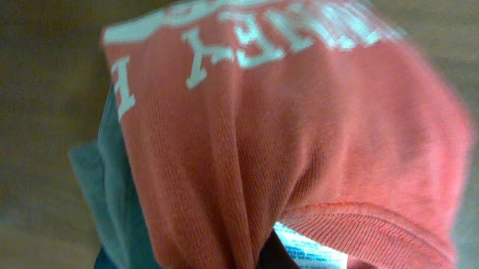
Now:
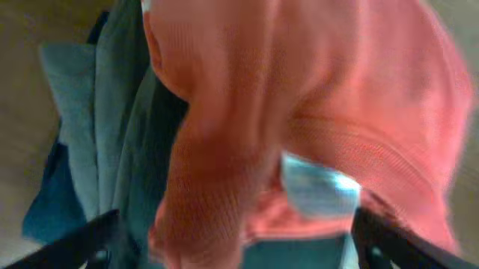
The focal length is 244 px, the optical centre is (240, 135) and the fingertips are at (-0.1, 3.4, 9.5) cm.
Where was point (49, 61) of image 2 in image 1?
[74, 161]
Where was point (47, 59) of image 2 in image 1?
[73, 159]
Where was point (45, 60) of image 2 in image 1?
[72, 160]
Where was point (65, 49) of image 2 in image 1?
[82, 148]
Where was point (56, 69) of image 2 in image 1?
[79, 166]
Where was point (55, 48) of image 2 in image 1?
[78, 148]
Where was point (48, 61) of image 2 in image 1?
[74, 161]
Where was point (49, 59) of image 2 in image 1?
[74, 159]
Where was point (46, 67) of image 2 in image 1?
[74, 166]
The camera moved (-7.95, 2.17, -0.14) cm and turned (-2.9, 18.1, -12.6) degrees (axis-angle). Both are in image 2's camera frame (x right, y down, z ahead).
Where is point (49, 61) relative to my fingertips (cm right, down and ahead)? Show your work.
Match in image 1: (74, 161)
Lens distortion: small
Without the rotation = (74, 161) rotated by (2.9, -18.1, 12.6) degrees = (-76, 95)
Shift in x = -76 - 49 = -125 px
Pixels from centre = -76 - 240 = -316 px
Depth = (focal length * move right - pixels from centre * move ahead) / shift = (244 * (-7.95) - (-316) * (-0.14)) / (-125) = (-1939.8 - 44.24) / (-125) = -1984.04 / (-125) = 15.9 cm
Right of the camera ≈ -12.7 cm
Down from the camera ≈ -4.8 cm
From the fingertips = (right, down, depth) - fingertips = (-12.7, -4.8, 15.9) - (-0.1, 3.4, 9.5) = (-12.6, -8.2, 6.4) cm
Is that point where the fingertips would close? no
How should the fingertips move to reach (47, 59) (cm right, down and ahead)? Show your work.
Match in image 1: (73, 159)
Lens distortion: small
Without the rotation = (73, 159) rotated by (2.9, -18.1, 12.6) degrees = (-78, 92)
Shift in x = -78 - 47 = -125 px
Pixels from centre = -78 - 240 = -318 px
Depth = (focal length * move right - pixels from centre * move ahead) / shift = (244 * (-7.95) - (-318) * (-0.14)) / (-125) = (-1939.8 - 44.52) / (-125) = -1984.32 / (-125) = 15.9 cm
Right of the camera ≈ -12.8 cm
Down from the camera ≈ -5.0 cm
From the fingertips = (right, down, depth) - fingertips = (-12.8, -5.0, 15.9) - (-0.1, 3.4, 9.5) = (-12.7, -8.4, 6.4) cm
Is that point where the fingertips would close? no
